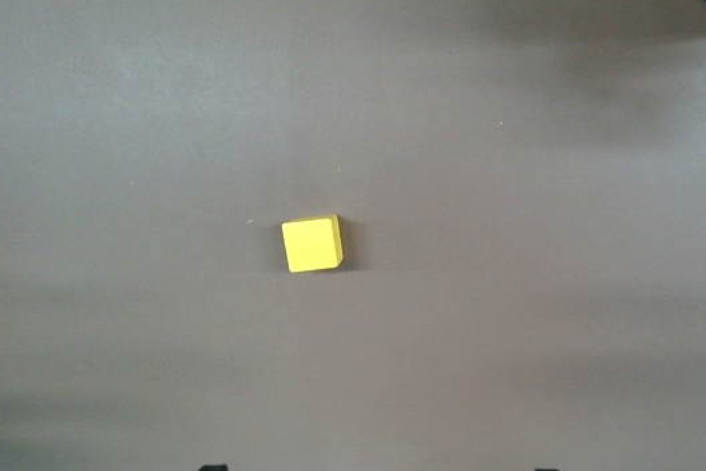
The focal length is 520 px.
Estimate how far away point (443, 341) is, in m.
0.58
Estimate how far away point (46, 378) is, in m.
0.60
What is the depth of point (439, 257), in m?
0.56
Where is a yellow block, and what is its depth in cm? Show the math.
Location: (312, 238)
Opposite edges: (285, 247), (340, 241)
Span in pixels = sqrt((340 - 285)^2 + (247 - 241)^2) = 55 px
Physical span: about 5.5 cm
Distance from the camera = focal length * physical span / span in pixels = 520 * 5.5 / 55 = 52.0 cm
